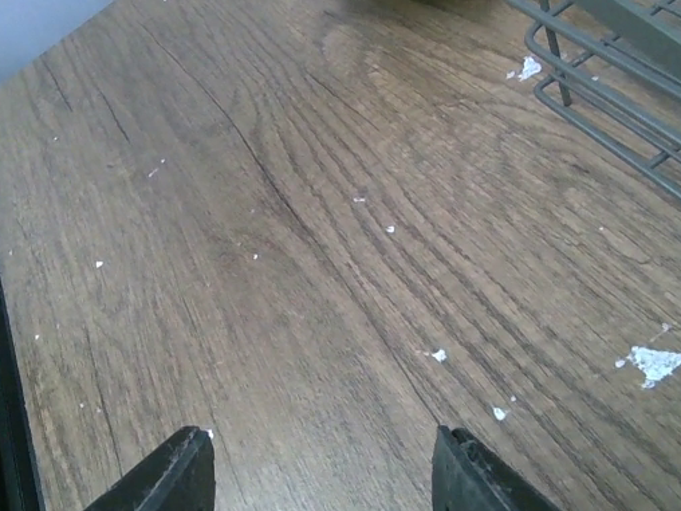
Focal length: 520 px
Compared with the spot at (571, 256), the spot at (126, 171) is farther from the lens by 12.2 cm.
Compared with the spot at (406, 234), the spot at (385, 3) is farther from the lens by 9.0 cm.
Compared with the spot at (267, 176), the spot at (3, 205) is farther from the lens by 7.1 cm.
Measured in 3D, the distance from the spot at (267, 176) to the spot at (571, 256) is 16.7 cm.
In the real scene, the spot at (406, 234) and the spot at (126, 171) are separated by 20.4 cm, point to point.
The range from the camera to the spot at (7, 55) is 51.0 cm.
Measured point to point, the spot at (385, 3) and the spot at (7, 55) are 40.0 cm apart.
